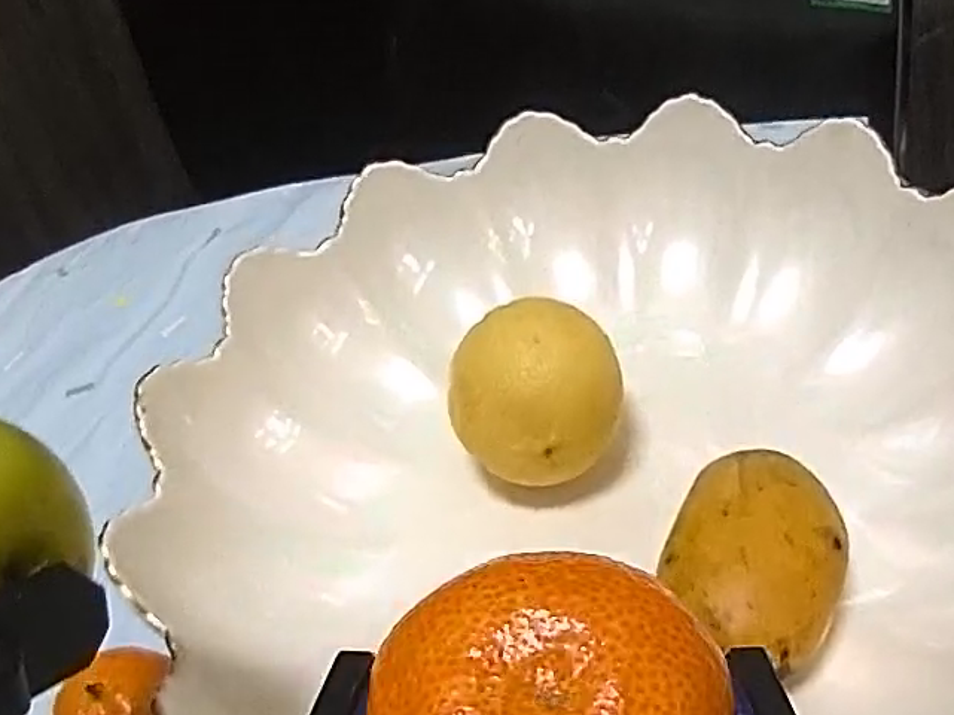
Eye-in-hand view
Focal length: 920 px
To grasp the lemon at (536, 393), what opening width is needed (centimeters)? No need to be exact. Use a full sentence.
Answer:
The real width of the lemon at (536, 393) is roughly 5 cm.
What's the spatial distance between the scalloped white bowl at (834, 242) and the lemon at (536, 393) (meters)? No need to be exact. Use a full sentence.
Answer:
The real-world distance between the scalloped white bowl at (834, 242) and the lemon at (536, 393) is approximately 0.13 m.
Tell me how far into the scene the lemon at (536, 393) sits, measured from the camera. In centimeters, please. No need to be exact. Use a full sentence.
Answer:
The estimated depth of the lemon at (536, 393) from the camera is 26 cm.
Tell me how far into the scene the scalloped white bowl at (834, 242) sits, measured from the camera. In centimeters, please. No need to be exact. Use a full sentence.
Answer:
The camera is separated from the scalloped white bowl at (834, 242) by 31 cm.
